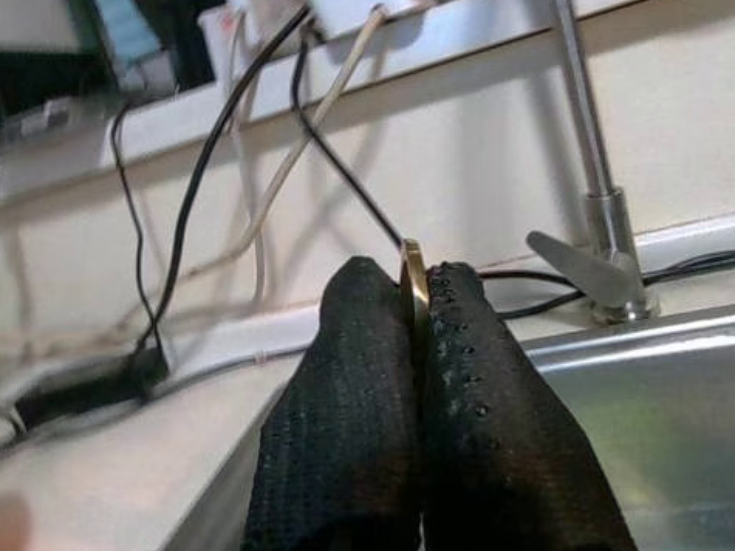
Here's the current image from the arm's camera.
[request] Estimate the extra distance from the camera to the spot at [223, 188] compared with the faucet seen at [611, 223].
[reply] ~13.0 cm
[request] Less than 24 cm from the camera: is that where the spot at [522, 62] is? Return a boolean.
[reply] false
